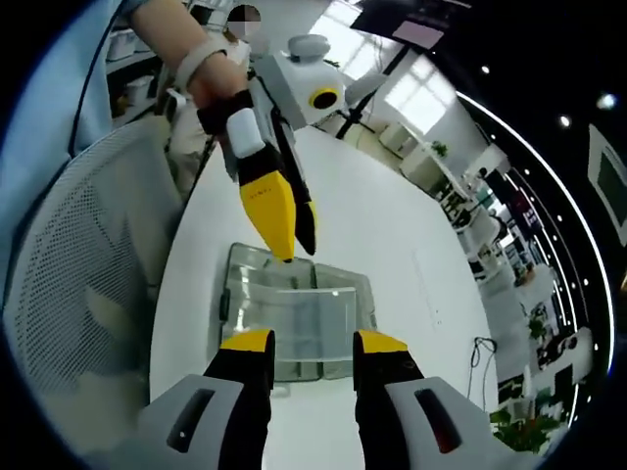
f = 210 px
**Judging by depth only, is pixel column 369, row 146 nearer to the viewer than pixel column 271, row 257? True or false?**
False

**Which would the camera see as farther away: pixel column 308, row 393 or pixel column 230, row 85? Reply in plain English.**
Looks like pixel column 308, row 393.

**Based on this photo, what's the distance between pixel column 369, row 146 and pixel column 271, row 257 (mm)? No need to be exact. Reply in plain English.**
Straight line: 3914 mm.

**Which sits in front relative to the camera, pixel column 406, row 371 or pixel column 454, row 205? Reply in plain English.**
Pixel column 406, row 371 is the nearer one.

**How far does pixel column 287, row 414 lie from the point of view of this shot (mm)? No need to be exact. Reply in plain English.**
Pixel column 287, row 414 sits about 188 mm away.

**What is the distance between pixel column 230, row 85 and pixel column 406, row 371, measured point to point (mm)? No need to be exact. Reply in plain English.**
Around 214 mm.

